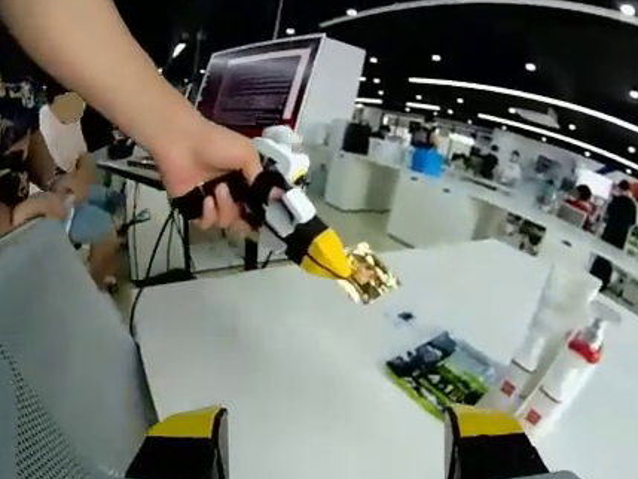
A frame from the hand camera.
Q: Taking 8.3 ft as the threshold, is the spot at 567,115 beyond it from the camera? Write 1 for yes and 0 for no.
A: 1
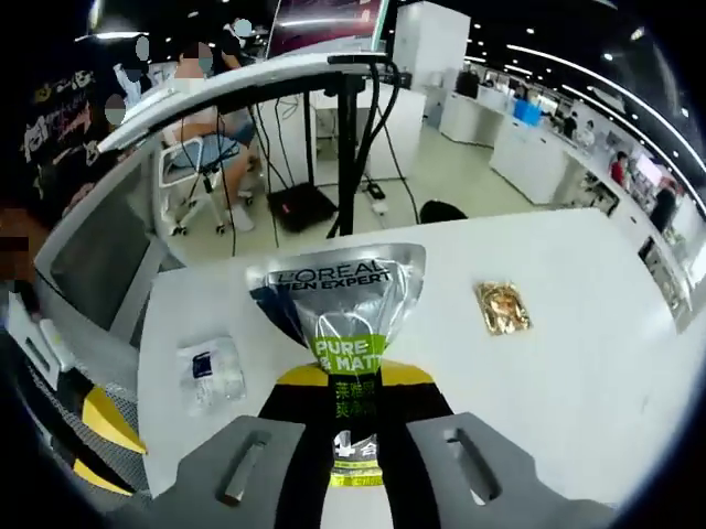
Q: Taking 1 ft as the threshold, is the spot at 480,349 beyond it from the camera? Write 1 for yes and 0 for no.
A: 0
